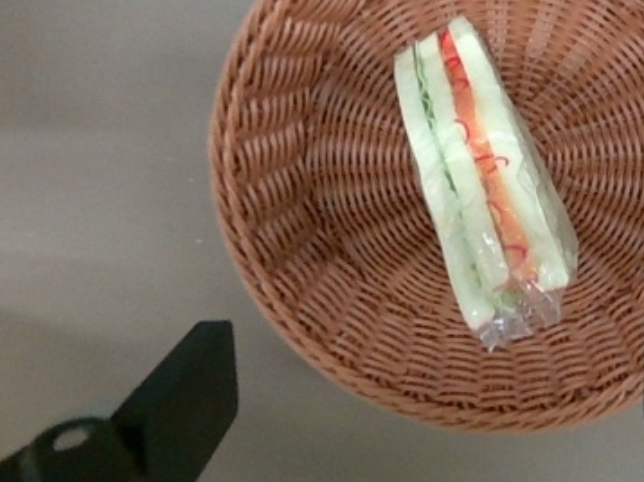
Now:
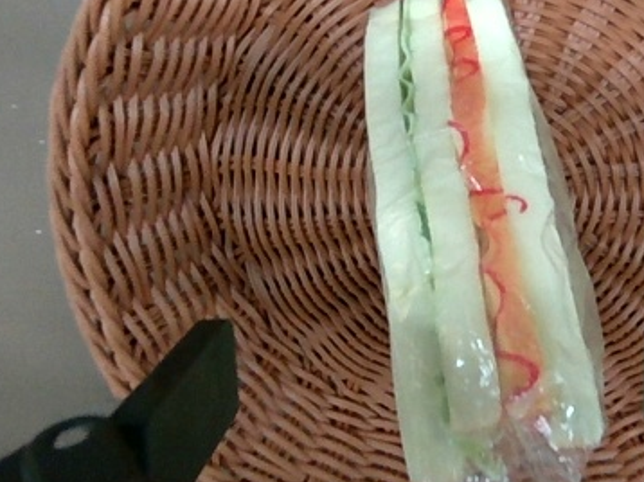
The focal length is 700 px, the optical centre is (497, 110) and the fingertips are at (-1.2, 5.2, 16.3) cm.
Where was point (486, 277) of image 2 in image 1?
[491, 206]
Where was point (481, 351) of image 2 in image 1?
[491, 244]
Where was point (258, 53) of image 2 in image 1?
[325, 95]
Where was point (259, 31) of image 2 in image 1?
[324, 80]
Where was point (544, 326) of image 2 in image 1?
[525, 226]
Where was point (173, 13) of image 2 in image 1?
[272, 81]
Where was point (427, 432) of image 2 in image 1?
[470, 293]
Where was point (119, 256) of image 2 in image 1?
[264, 242]
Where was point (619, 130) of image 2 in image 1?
[572, 104]
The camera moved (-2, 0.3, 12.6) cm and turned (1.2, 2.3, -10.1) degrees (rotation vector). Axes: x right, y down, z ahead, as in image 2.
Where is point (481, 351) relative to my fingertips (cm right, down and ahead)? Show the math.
In image 1: (491, 244)
Lens distortion: small
With the camera's turn undone = (491, 244) rotated by (-1.2, -2.3, 10.1) degrees = (438, 254)
Parallax in y = 254 - 351 = -97 px
Pixels from centre = 254 - 110 = 144 px
Depth = (focal length * move down - pixels from centre * move ahead) / parallax = (700 * 0.3 - 144 * 12.6) / (-97) = (210 - 1814.4) / (-97) = -1604.4 / (-97) = 16.5 cm
Right of the camera = (x - centre x) * depth / focal length = (481 - 497) * 16.5 / 700 = -0.4 cm
Down from the camera = (y - centre y) * depth / focal length = (351 - 110) * 16.5 / 700 = 5.7 cm
Offset = (right, down, depth) - fingertips = (-0.4, 5.7, 16.5) - (-1.2, 5.2, 16.3) = (0.8, 0.5, 0.2) cm
Between the fingers? yes
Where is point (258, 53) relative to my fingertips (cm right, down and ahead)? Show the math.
In image 1: (325, 95)
Lens distortion: small
With the camera's turn undone = (325, 95) rotated by (-1.2, -2.3, 10.1) degrees = (299, 77)
Parallax in x = 299 - 258 = 41 px
Pixels from centre = 299 - 497 = -198 px
Depth = (focal length * move right - pixels from centre * move ahead) / parallax = (700 * (-2) - (-198) * 12.6) / 41 = (-1400 - (-2494.8)) / 41 = 1094.8 / 41 = 26.7 cm
Right of the camera = (x - centre x) * depth / focal length = (258 - 497) * 26.7 / 700 = -9.1 cm
Down from the camera = (y - centre y) * depth / focal length = (53 - 110) * 26.7 / 700 = -2.2 cm
Offset = (right, down, depth) - fingertips = (-9.1, -2.2, 26.7) - (-1.2, 5.2, 16.3) = (-7.9, -7.4, 10.4) cm
Between the fingers? no
